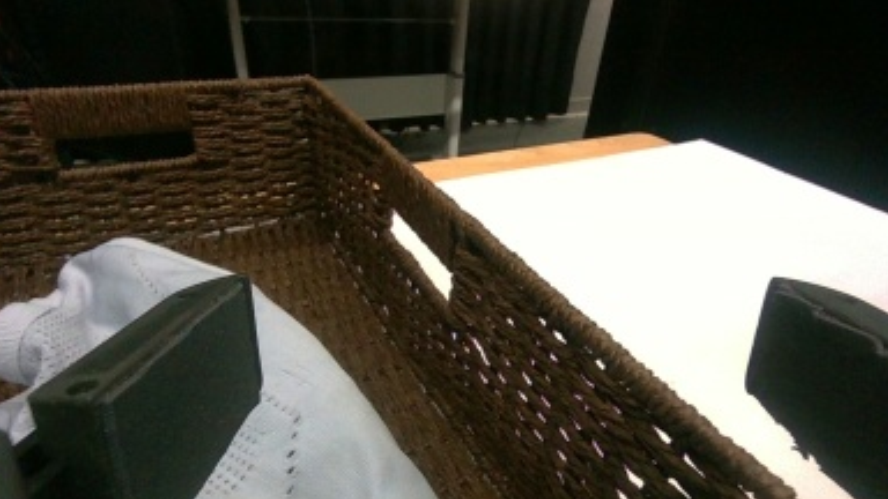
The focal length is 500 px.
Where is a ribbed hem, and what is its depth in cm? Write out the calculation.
Position in the image: (8, 326)
Opposite edges: (4, 378), (20, 303)
Size in pixels = sqrt((20 - 4)**2 + (378 - 303)**2) = 77 px
Actual size ~ 3.0 cm
Distance from the camera = focal length * actual size / size in pixels = 500 * 3.0 / 77 = 19.5 cm
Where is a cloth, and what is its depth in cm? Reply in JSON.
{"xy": [313, 488], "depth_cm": 17.9}
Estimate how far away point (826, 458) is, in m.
0.073
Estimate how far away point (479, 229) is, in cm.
20.0
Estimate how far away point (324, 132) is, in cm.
35.5
